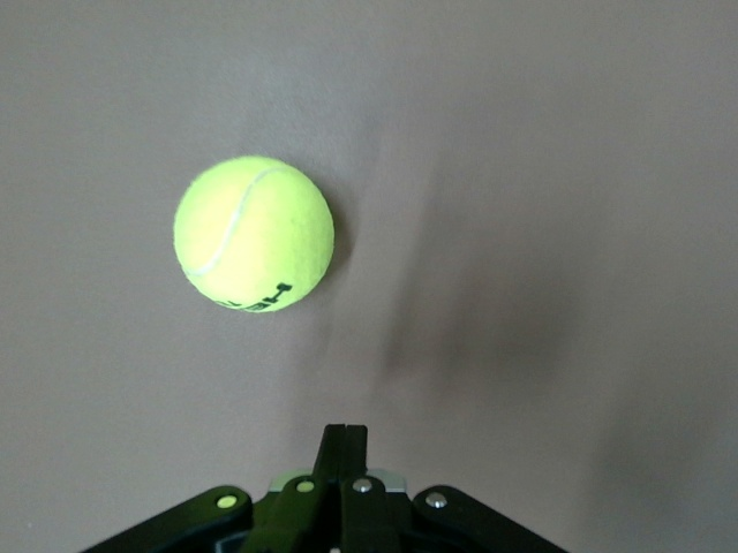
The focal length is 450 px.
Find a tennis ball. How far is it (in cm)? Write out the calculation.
Location: (251, 219)
Endpoints: (174, 234), (333, 234)
Size in the image = 333 - 174 = 159 px
True size ≈ 6.1 cm
Distance from the camera = focal length × true size / size in the image = 450 × 6.1 / 159 = 17.3 cm
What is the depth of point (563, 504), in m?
0.239
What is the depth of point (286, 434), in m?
0.232
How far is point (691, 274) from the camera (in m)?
0.223
